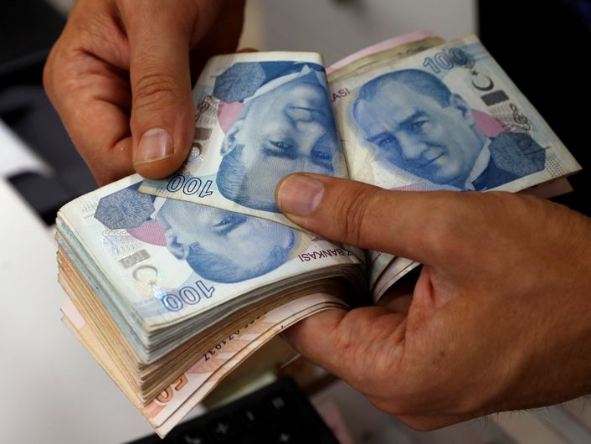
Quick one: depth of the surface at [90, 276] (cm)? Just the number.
36.4

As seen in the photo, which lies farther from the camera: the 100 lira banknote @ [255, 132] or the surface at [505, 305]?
100 lira banknote @ [255, 132]

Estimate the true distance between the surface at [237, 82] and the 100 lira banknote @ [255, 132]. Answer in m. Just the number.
0.032

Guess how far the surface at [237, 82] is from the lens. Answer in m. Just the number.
0.418

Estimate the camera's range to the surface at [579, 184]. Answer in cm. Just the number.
45.4

